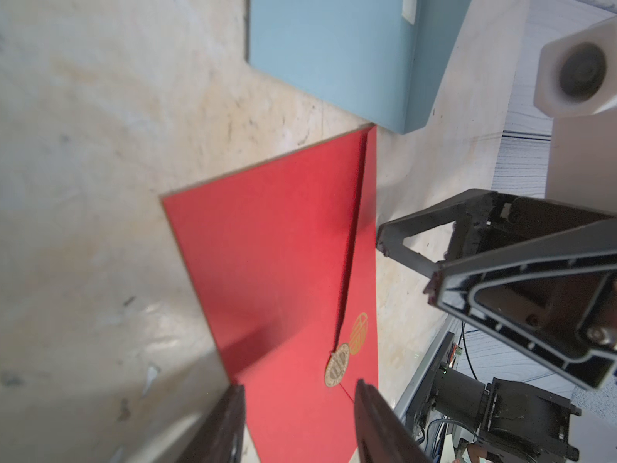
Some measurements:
**Question:** Estimate, in the real 3D scene, the distance from the spot at (336, 134) to the spot at (114, 242). (in centimeters)
**Answer:** roughly 8.3 centimeters

**Question:** Estimate, in the real 3D scene, the distance from the spot at (426, 55) to the spot at (214, 141). (in centimeters)
**Answer:** roughly 12.2 centimeters

**Question:** Estimate, in the real 3D scene, the distance from the spot at (471, 431) to the spot at (370, 329). (in centimeters)
**Answer:** roughly 33.4 centimeters

**Question:** Compute the depth of the spot at (336, 134) in camera coordinates. (in centimeters)
**Answer:** roughly 10.5 centimeters

**Question:** Distance of the spot at (214, 141) from the lens in centimeters?
**Answer:** roughly 6.6 centimeters

**Question:** Depth estimate for the spot at (114, 242), please. (in centimeters)
**Answer:** roughly 5.3 centimeters

